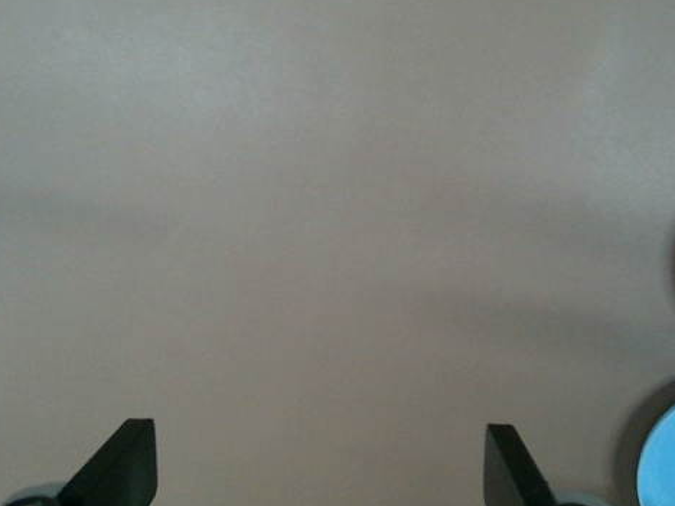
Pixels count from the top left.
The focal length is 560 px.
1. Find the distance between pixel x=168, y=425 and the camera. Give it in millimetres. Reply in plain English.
Pixel x=168, y=425 appears at a camera distance of 564 millimeters.
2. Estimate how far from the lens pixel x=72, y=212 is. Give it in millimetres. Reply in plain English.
Pixel x=72, y=212 sits 527 millimeters from the camera.
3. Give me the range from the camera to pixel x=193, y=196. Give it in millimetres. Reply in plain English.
Pixel x=193, y=196 sits 515 millimeters from the camera.
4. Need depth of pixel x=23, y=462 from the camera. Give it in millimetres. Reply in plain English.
Pixel x=23, y=462 sits 584 millimeters from the camera.
